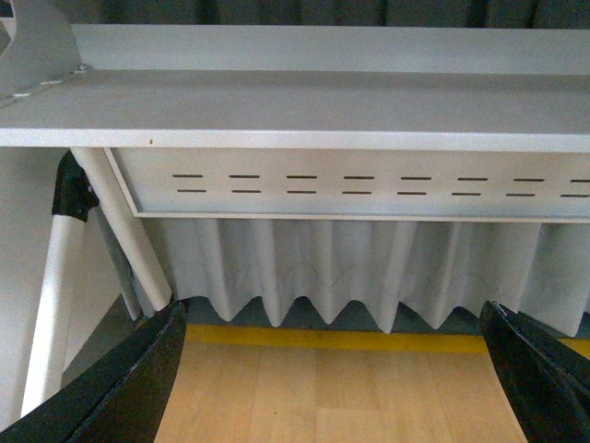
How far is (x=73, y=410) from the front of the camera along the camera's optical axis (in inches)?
2.49

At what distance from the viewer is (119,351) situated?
78mm

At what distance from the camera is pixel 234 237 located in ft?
2.429

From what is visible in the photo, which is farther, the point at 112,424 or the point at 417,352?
the point at 417,352

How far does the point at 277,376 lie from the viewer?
2.353 ft

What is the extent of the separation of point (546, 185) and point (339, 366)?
0.488 meters

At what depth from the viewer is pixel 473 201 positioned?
592 mm

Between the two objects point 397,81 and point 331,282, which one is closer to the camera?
point 397,81

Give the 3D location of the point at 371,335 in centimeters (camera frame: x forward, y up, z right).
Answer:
(79.0, -23.3, 16.4)

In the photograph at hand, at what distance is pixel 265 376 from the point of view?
71.7 cm

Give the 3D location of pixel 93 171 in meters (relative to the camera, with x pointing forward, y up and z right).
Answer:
(0.505, 0.077, -0.278)

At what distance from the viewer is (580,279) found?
638 millimetres

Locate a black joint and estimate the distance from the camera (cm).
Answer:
[71,188], 49.3 cm

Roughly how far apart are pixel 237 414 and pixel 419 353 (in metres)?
0.381

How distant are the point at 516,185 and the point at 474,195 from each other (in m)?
0.065

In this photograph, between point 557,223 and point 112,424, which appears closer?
point 112,424

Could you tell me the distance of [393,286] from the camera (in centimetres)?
71.3

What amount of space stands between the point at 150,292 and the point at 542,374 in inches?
27.20
